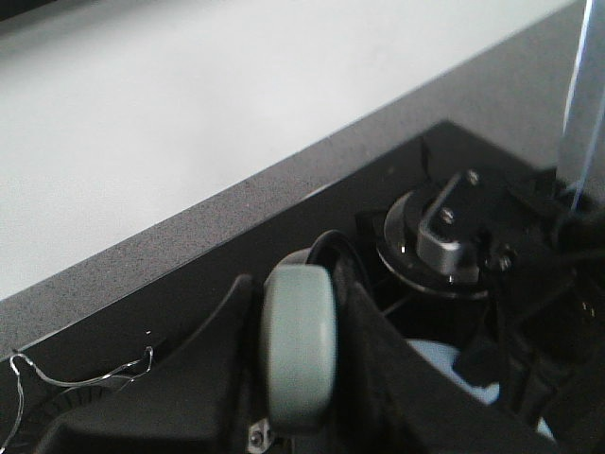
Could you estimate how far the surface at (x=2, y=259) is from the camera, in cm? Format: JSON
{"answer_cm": 55.4}
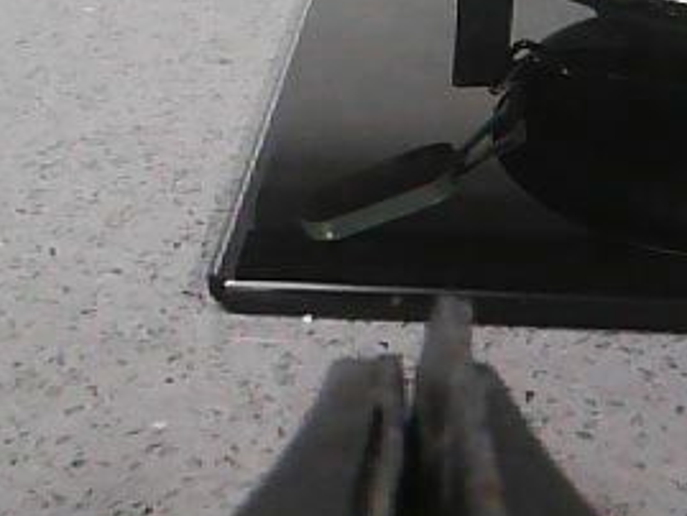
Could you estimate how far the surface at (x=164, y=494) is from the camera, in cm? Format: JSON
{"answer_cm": 20.6}
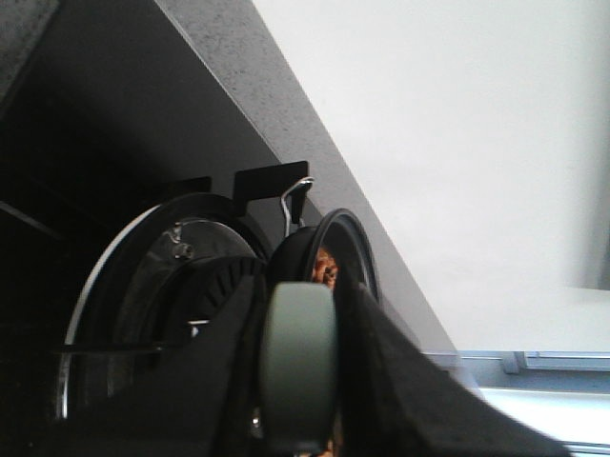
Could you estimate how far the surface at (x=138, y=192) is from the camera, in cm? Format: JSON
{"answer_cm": 24.1}
